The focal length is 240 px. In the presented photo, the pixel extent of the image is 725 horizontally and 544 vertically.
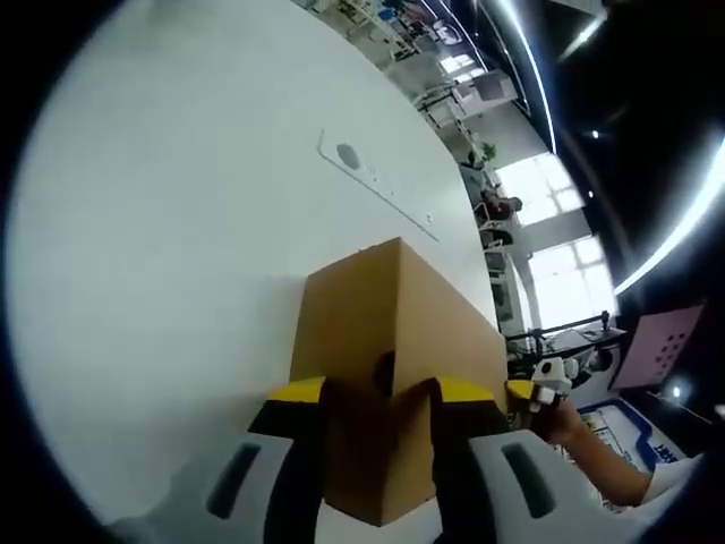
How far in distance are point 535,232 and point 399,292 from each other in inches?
213.25

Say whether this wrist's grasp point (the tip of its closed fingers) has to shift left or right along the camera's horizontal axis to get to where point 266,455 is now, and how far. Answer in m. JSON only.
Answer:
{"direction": "left", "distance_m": 0.030}

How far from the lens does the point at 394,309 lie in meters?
0.120

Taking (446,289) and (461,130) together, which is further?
(461,130)

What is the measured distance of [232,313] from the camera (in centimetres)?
14.8

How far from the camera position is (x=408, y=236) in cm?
39.0

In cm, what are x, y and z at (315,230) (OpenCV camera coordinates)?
(-6.2, -4.6, 23.4)

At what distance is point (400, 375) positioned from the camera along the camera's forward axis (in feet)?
0.345

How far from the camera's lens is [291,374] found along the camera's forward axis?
6.26 inches

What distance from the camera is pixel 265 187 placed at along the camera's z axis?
0.195 meters

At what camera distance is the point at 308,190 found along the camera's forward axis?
0.239 metres

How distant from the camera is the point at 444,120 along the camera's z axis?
3.492 meters

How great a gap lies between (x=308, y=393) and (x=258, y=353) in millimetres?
85

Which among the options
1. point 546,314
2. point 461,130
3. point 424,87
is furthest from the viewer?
point 546,314

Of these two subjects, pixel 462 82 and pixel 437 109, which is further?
pixel 437 109

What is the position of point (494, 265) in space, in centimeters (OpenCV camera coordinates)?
(123.7, -11.0, 229.2)

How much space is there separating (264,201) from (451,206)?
1.972 feet

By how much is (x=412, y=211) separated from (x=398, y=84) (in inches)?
81.92

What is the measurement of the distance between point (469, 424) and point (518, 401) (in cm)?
34.4

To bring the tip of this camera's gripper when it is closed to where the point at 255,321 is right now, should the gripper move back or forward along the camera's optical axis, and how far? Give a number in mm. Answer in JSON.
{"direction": "forward", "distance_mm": 37}

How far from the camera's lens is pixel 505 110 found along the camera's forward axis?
4.735 metres

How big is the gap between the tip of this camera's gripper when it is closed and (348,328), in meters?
0.027

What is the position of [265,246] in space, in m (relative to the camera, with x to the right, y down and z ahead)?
(-0.092, -0.025, 0.184)

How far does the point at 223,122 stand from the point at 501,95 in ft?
12.658

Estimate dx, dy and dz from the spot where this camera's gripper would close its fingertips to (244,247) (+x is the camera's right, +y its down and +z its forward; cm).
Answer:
(-10.2, -7.3, 4.3)

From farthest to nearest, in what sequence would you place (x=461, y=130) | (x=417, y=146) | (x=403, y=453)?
(x=461, y=130), (x=417, y=146), (x=403, y=453)

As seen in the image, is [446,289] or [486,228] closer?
[446,289]
